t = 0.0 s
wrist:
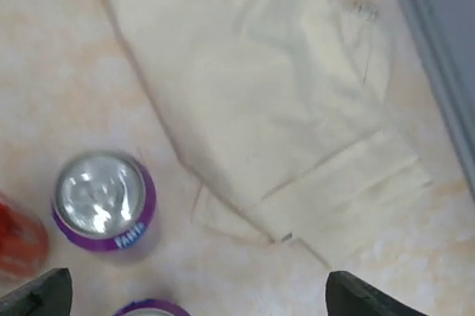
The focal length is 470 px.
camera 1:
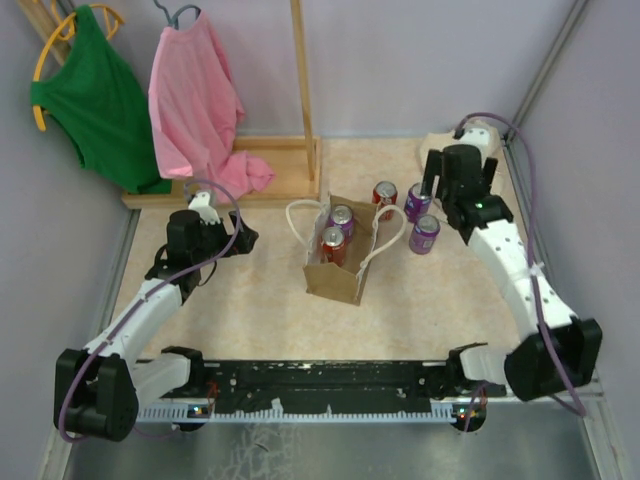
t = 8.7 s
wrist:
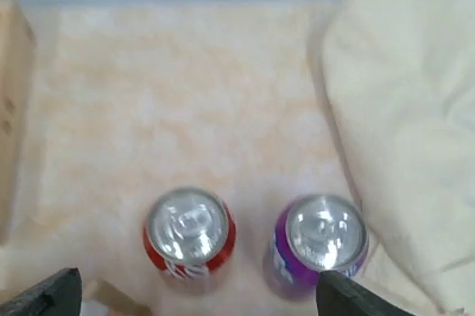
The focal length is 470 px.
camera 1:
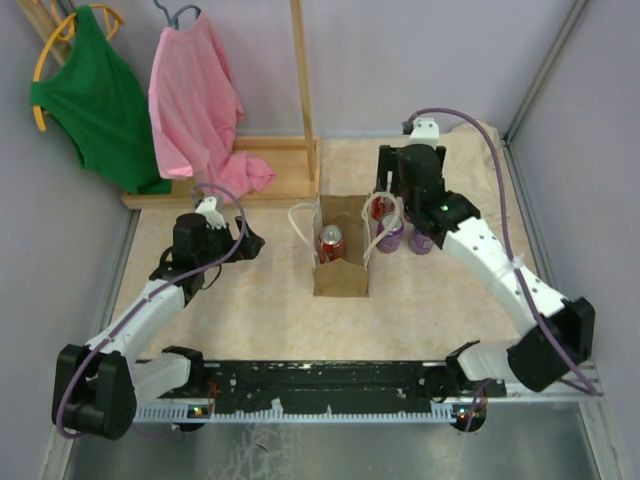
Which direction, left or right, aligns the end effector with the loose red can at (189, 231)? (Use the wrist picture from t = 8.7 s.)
left

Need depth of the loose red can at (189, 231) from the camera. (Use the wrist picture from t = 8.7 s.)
about 30.7 cm

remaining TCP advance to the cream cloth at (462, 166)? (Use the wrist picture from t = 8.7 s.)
about 20.5 cm

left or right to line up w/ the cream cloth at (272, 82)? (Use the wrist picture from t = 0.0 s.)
right

